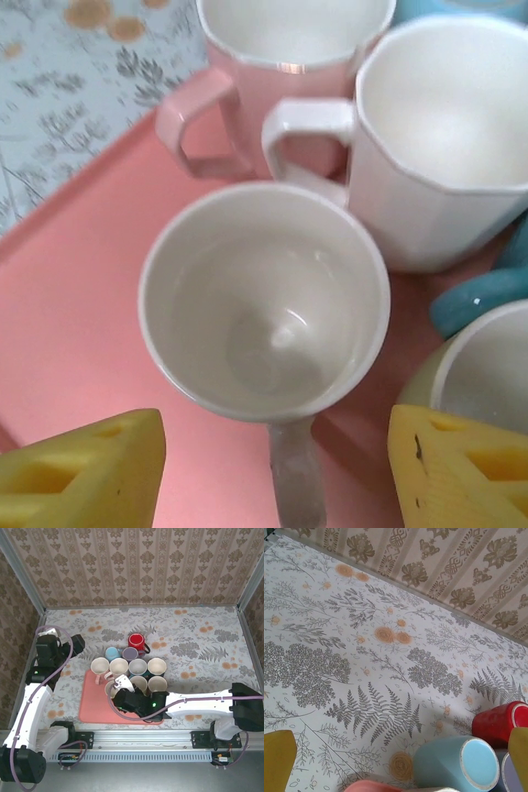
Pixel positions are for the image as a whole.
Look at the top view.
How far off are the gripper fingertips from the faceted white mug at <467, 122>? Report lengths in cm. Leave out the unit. 16.6
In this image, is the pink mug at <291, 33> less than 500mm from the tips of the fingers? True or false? True
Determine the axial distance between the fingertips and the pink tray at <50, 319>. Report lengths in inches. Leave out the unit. 5.3
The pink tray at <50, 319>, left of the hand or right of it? left
